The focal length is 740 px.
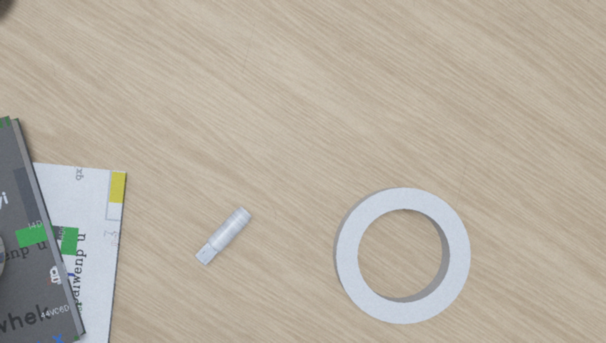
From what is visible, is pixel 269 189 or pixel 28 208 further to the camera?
pixel 269 189

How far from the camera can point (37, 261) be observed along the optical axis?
56.1cm

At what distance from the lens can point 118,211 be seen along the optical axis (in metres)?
0.590

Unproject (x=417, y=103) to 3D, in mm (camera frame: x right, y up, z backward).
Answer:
(96, 57, -621)

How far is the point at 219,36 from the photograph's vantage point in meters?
0.607

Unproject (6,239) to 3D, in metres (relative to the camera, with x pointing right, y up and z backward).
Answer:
(-0.225, -0.052, -0.559)

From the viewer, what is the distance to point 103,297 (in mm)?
589

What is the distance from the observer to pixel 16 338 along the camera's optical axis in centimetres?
56.0

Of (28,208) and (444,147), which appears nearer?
(28,208)

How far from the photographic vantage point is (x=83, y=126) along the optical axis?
0.598 m

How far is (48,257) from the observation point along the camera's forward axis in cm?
56.2

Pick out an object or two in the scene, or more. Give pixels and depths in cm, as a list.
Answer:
- plug [224,235]: 59.3 cm

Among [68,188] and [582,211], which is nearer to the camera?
[68,188]

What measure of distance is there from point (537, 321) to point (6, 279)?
433 mm

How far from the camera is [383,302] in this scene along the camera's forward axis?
1.950 feet

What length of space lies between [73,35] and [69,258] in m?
0.179

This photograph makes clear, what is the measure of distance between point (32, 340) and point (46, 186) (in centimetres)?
11.9

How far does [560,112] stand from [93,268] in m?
0.409
